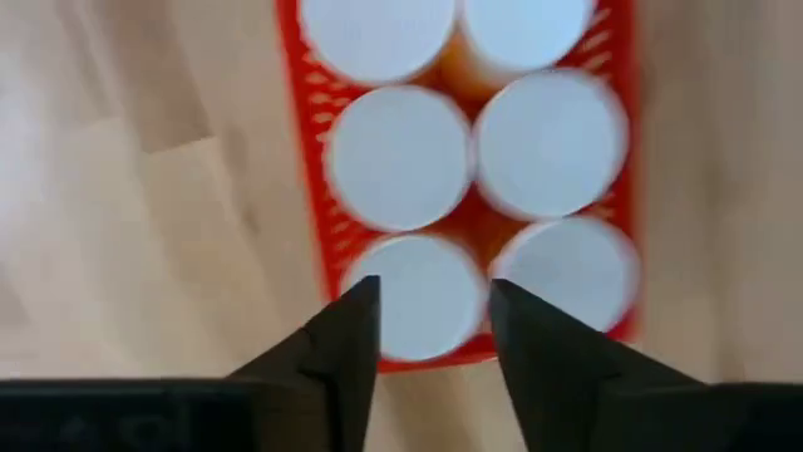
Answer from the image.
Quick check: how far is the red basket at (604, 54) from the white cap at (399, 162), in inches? around 3.2 in
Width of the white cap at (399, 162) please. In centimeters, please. around 4.5 cm
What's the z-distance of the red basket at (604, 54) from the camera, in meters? around 0.138 m
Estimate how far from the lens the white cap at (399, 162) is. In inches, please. around 4.9 in
